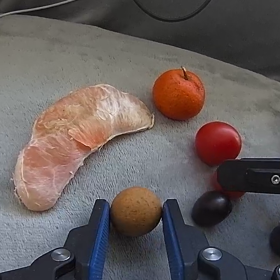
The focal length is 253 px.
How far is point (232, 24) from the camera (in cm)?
26.4
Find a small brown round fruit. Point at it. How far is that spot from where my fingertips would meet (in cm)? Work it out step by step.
Where the fingertips would meet: at (135, 208), depth: about 13.1 cm
Small brown round fruit: at (136, 211), depth: about 11.6 cm
Ahead = object depth - fingertip depth = 11.6 - 13.1 = -1.5 cm
Right of the fingertips: about 0.0 cm
Down from the fingertips: about -0.3 cm
Distance = sqrt(ahead^2 + right^2 + down^2) = sqrt((-1.5)^2 + 0.0^2 + (-0.3)^2) = 1.5 cm
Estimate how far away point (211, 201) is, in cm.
13.8
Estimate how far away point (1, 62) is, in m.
0.180
